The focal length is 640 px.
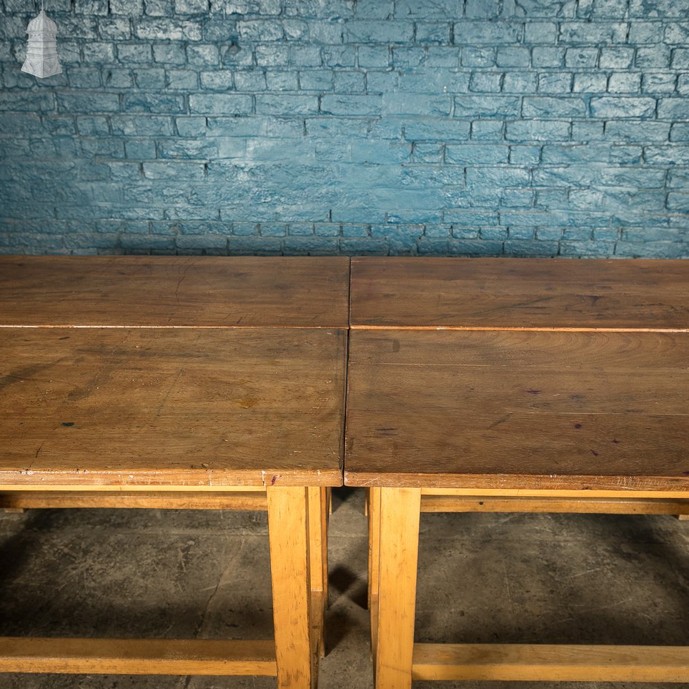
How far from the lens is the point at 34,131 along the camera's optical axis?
9.27 feet

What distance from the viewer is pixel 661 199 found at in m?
2.86

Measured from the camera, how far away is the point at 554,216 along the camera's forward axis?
2.91 metres

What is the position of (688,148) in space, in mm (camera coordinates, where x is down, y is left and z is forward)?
(-857, -1504, 2780)

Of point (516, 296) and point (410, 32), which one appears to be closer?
point (516, 296)

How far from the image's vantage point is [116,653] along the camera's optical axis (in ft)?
4.59

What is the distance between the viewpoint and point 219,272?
6.71 feet

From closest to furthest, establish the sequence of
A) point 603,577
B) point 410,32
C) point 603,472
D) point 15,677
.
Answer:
point 603,472
point 15,677
point 603,577
point 410,32

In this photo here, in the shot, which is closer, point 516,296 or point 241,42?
point 516,296

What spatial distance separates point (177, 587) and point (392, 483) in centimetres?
118

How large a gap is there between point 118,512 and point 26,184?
1.61 m

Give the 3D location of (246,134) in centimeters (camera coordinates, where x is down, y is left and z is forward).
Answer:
(-92, 43, 280)

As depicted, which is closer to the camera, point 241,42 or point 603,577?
point 603,577

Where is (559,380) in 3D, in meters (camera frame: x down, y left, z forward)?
(0.07, -0.44, 1.31)

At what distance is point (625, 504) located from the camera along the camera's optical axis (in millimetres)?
1947

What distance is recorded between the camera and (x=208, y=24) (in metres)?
2.66

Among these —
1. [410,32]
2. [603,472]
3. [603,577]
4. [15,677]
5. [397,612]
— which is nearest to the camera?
[603,472]

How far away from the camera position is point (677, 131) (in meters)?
2.76

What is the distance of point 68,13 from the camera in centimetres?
265

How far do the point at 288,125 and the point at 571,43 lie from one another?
4.06 ft

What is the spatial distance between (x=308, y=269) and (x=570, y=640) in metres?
1.33

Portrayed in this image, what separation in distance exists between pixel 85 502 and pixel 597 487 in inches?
61.6

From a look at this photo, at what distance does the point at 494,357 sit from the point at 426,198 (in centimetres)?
162
